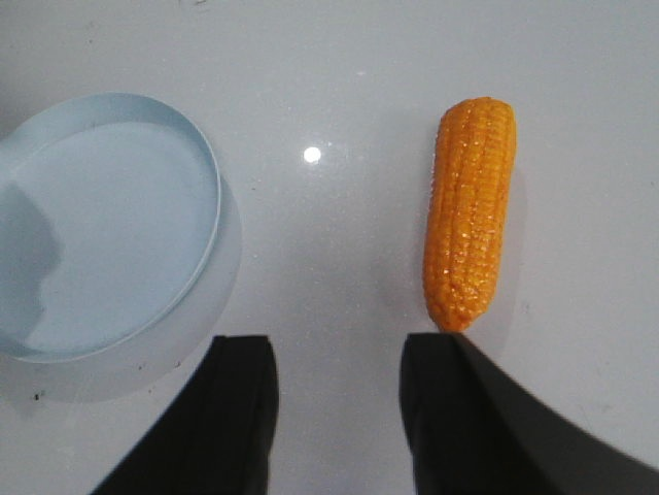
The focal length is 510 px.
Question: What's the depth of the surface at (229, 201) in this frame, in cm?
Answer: Roughly 33 cm.

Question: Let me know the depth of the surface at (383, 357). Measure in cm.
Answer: Roughly 28 cm from the viewpoint.

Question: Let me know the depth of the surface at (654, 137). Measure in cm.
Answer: The surface at (654, 137) sits about 31 cm away.

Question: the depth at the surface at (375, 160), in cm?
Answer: Maybe 33 cm.

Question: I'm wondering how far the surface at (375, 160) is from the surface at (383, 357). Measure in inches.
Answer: approx 5 in

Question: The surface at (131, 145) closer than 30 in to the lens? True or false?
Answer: True.

